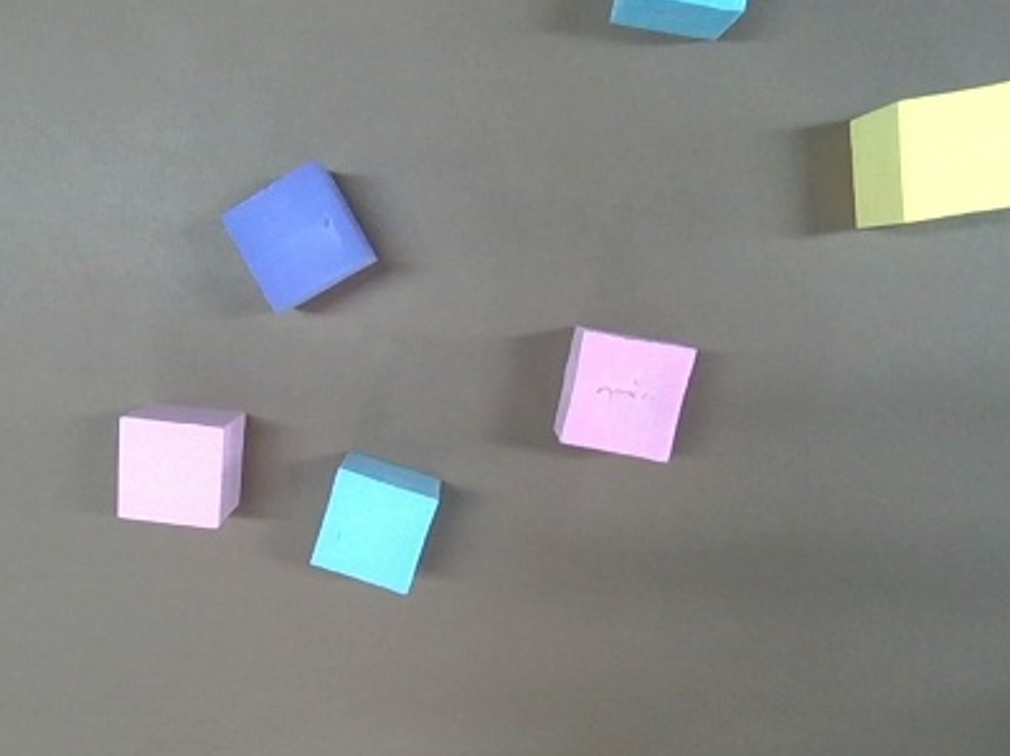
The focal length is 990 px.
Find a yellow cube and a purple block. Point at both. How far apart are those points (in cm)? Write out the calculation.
Yellow cube: pixel (935, 156), depth ≈ 49.1 cm
Purple block: pixel (298, 237), depth ≈ 53.2 cm
Difference across the image ≈ 32.5 cm
Depth difference = 53.2 - 49.1 = 4.1 cm
Distance = √(difference across the image² + depth difference²) = √(32.5² + 4.1²) = 32.8 cm
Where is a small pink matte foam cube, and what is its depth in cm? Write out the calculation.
Position in the image: (625, 384)
Edge pixels: (565, 384), (682, 406)
Span in pixels = √((682 - 565)² + (406 - 384)²) = 119 px
Physical span ≈ 6.4 cm
Depth = focal length · physical span / span in pixels = 990 · 6.4 / 119 = 53.2 cm
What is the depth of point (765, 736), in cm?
63.1
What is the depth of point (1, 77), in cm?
58.6
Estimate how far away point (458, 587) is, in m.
0.629
